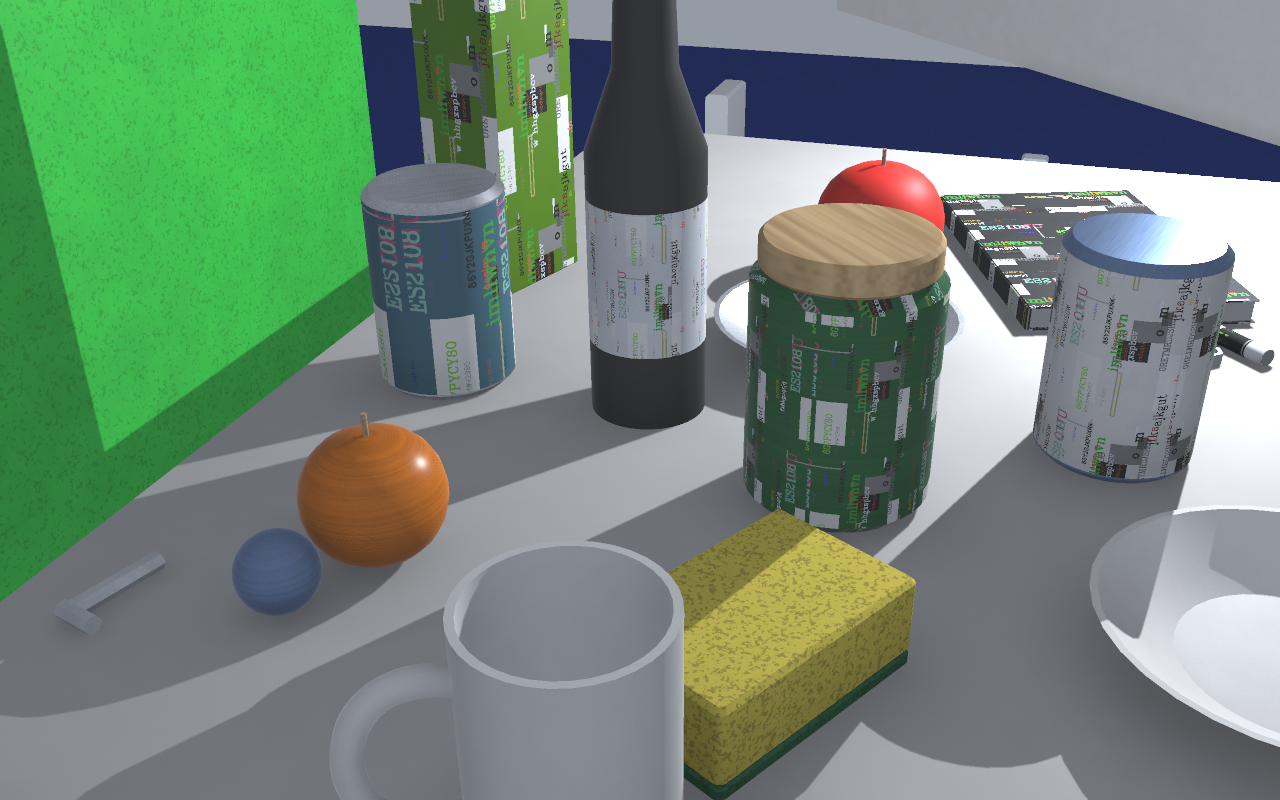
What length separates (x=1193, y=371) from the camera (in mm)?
569

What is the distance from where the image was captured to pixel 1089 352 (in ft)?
1.88

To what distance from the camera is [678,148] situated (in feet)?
1.92

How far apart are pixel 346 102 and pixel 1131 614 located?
3.017 ft

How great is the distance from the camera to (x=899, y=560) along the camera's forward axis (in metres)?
0.54

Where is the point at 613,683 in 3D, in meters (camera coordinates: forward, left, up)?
(0.338, 0.007, -0.076)

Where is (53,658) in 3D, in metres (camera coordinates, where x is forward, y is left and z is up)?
(0.493, 0.228, -0.100)

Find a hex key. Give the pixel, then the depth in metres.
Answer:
(106,592), 0.522 metres

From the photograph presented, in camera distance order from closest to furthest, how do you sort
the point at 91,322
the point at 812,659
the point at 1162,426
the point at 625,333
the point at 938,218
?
the point at 812,659 → the point at 1162,426 → the point at 625,333 → the point at 938,218 → the point at 91,322

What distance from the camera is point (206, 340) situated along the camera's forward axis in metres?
1.04

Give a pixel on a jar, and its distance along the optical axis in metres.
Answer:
(844, 363), 0.517 metres

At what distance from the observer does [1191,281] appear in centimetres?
54.4

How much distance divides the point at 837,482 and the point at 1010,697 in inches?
4.68

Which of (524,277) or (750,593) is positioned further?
(524,277)

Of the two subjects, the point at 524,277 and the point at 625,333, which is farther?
the point at 524,277

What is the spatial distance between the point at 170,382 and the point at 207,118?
8.33 inches

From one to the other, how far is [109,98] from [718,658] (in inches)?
27.24

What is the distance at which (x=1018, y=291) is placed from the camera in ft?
2.50

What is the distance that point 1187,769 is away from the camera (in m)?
0.43
